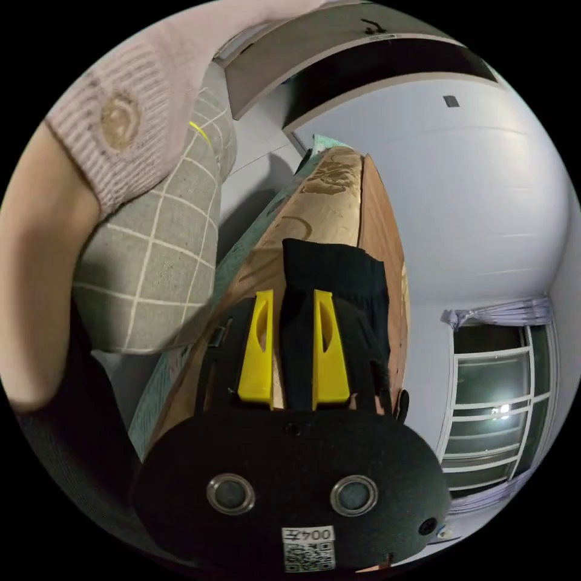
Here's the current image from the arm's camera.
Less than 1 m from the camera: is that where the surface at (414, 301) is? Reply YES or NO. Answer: NO
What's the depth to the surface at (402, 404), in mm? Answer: 1113 mm
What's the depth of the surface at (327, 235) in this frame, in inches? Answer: 13.2 in
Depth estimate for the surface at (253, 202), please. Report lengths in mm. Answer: 1011 mm
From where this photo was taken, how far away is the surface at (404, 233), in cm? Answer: 183.2 cm
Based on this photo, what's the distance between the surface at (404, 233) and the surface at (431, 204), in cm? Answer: 53.1 cm
